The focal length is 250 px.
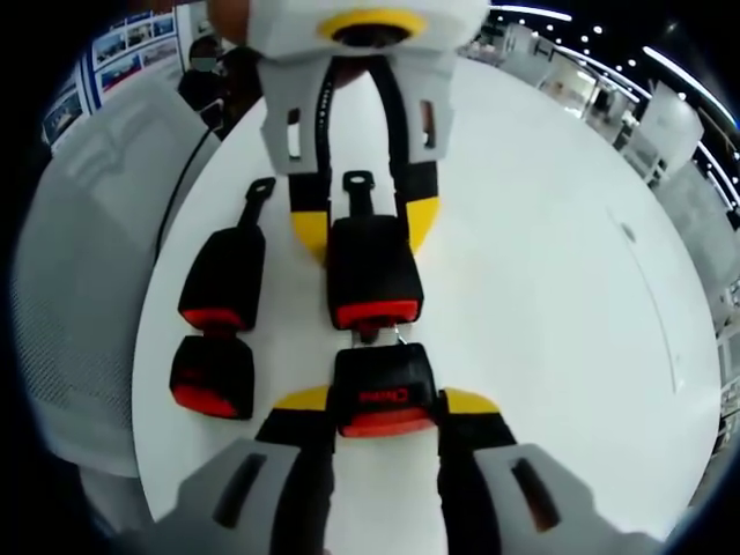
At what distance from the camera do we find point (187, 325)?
14.0 centimetres

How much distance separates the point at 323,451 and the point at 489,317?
0.435 feet

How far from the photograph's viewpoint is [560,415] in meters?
0.116

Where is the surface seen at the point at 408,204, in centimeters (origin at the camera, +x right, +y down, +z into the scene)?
(1.7, -4.5, 13.1)

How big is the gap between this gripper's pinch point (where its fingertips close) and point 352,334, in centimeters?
4.2

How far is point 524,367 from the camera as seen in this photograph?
13.6cm

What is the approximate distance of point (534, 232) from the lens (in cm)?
19.5

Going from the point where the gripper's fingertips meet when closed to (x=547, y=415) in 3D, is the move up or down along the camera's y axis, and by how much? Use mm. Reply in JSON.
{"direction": "down", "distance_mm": 27}

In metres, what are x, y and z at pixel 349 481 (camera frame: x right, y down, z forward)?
(-0.016, 0.109, 0.102)

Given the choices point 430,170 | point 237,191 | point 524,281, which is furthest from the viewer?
point 237,191

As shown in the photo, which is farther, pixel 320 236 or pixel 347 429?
pixel 320 236

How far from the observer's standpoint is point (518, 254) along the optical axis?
18.0cm

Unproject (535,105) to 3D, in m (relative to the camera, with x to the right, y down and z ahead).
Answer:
(0.492, -0.558, 0.489)

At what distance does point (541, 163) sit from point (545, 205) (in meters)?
0.116

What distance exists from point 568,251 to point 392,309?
0.196 m

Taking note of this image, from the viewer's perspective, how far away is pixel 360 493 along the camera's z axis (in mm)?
98

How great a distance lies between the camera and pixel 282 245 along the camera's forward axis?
0.176m

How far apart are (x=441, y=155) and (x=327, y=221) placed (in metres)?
0.074

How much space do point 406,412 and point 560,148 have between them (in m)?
0.518

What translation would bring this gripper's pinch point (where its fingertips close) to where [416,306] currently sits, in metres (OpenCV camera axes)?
(0.016, -0.050, 0.002)

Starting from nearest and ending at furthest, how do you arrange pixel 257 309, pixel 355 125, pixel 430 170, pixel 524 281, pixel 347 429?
pixel 347 429, pixel 430 170, pixel 257 309, pixel 524 281, pixel 355 125

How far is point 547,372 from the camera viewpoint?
13.3 cm

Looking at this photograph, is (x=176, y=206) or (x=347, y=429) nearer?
(x=347, y=429)

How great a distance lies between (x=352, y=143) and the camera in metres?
0.252

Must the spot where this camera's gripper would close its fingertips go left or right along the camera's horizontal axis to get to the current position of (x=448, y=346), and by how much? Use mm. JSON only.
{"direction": "right", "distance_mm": 39}

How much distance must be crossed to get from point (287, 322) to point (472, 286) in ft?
0.417

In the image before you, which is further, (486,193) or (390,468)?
(486,193)
